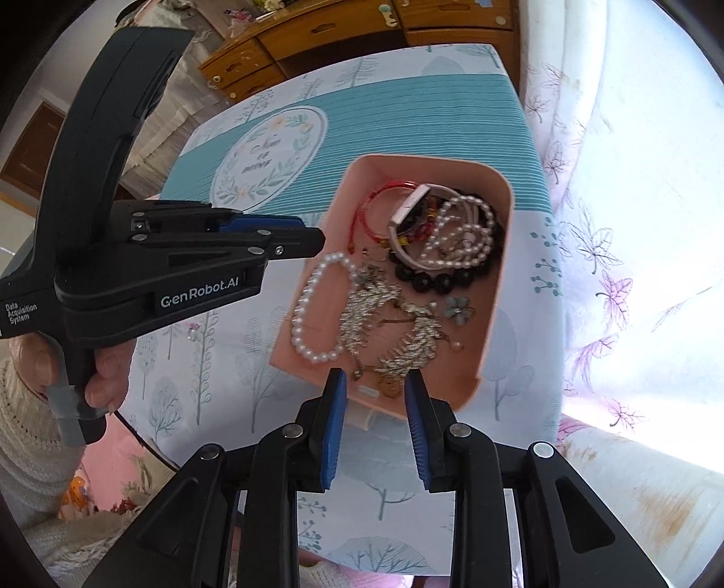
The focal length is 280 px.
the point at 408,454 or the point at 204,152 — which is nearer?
the point at 408,454

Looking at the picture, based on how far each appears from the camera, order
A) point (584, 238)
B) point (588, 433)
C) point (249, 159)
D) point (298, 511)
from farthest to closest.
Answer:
1. point (249, 159)
2. point (584, 238)
3. point (298, 511)
4. point (588, 433)

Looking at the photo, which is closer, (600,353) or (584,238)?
(600,353)

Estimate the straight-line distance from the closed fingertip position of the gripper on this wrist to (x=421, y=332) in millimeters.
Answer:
68

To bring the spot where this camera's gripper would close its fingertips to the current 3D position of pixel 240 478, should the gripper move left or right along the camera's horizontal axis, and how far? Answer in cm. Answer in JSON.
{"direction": "left", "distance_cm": 3.6}

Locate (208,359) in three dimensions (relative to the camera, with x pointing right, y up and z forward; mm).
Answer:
(-180, -54, 260)

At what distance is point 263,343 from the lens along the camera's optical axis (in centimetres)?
23.9

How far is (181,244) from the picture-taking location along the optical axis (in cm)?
8.6

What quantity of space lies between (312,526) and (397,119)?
0.414 meters

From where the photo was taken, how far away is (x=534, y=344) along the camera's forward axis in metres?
0.168

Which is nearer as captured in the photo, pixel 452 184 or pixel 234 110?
pixel 452 184

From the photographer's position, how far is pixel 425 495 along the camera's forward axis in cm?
16.6

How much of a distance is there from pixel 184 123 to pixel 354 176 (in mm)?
1355

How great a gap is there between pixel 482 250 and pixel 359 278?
92 mm

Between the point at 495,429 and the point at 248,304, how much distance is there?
243mm

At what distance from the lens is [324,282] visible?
198 millimetres

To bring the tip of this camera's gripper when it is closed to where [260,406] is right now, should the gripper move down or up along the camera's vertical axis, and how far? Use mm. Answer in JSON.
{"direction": "down", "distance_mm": 51}

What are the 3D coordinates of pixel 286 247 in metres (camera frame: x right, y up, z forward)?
(-0.048, 0.035, 0.145)

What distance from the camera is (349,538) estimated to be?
171 millimetres

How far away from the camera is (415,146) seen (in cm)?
23.8

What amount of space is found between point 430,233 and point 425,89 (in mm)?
228

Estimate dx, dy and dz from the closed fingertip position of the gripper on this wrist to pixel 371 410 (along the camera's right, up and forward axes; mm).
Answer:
(-3, -27, 38)

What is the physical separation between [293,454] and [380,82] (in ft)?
1.356

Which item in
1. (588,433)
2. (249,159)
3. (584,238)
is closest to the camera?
(588,433)

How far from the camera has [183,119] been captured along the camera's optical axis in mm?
827

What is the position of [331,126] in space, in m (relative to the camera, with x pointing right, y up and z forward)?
(-0.053, 0.227, 0.285)

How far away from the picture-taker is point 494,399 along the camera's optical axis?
0.554 feet
